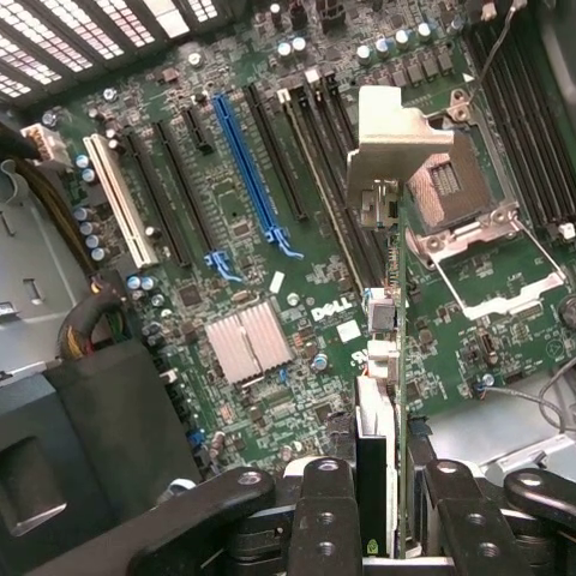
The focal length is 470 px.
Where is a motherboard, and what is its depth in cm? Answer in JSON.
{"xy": [207, 191], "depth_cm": 30.5}
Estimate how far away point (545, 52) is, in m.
0.306
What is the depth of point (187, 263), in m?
0.303
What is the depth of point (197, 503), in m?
0.092
